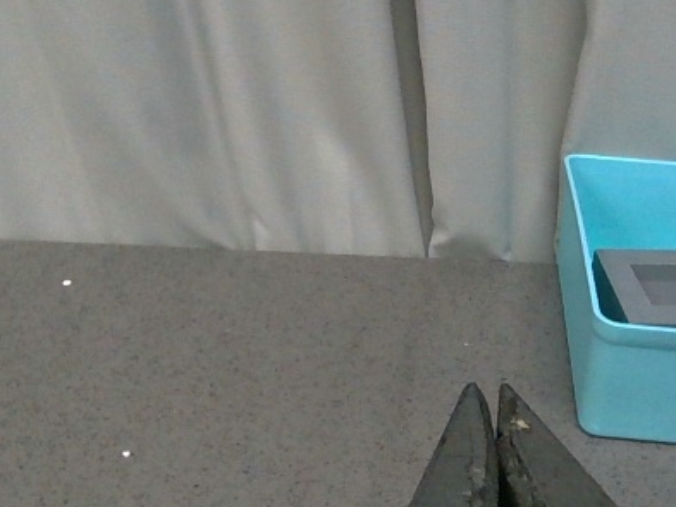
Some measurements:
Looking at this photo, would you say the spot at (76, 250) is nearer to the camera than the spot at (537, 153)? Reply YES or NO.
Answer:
NO.
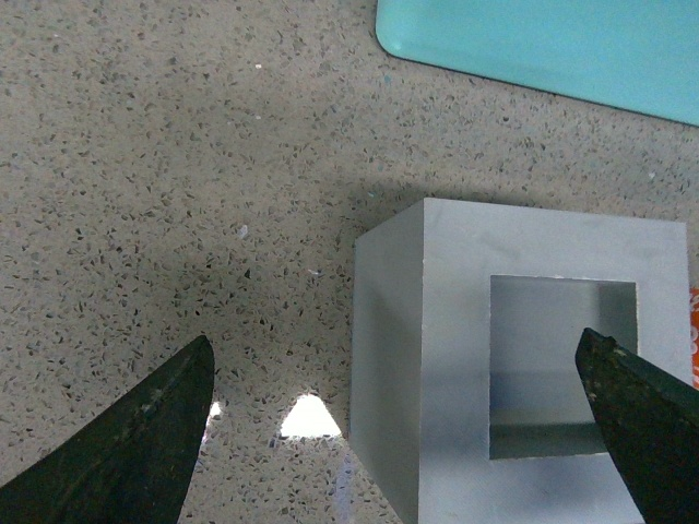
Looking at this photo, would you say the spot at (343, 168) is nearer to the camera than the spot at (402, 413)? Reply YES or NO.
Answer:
NO.
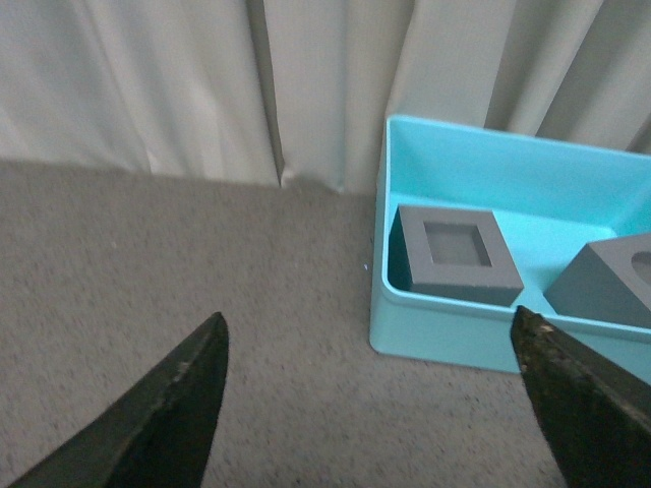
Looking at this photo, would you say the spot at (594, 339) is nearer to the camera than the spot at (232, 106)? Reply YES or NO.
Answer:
YES.
